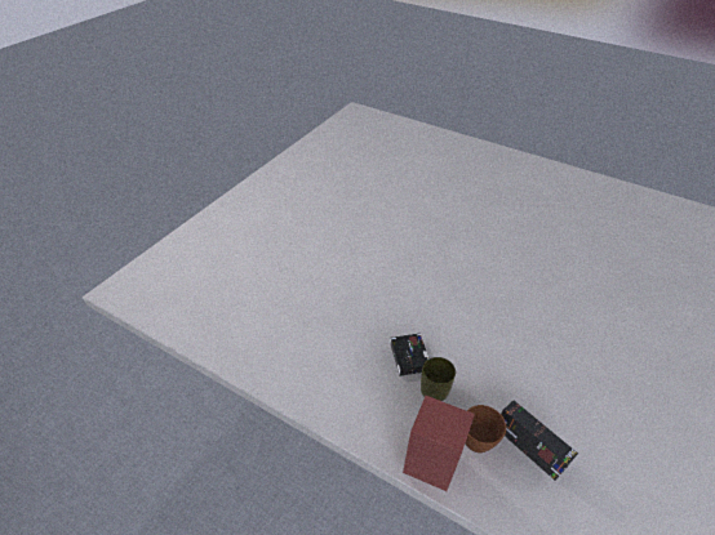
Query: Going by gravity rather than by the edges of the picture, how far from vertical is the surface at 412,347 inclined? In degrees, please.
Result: approximately 90 deg
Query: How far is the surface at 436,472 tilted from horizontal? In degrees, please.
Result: approximately 90 deg
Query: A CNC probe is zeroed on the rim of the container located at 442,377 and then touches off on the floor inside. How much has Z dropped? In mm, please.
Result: approximately 56 millimeters
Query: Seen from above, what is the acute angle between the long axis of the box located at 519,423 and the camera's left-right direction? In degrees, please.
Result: approximately 50 deg
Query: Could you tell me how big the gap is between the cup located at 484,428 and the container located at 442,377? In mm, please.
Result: approximately 50 millimeters
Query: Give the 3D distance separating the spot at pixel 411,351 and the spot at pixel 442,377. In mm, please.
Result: approximately 72 millimeters
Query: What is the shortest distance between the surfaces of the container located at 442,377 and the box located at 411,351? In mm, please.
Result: approximately 11 millimeters
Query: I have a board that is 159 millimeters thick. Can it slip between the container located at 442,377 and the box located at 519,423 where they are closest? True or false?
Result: false
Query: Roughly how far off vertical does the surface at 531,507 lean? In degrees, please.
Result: approximately 90 deg
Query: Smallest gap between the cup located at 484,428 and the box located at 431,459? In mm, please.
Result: approximately 13 millimeters
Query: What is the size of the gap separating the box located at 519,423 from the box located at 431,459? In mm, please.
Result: approximately 83 millimeters
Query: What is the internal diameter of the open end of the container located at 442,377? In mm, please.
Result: approximately 52 millimeters
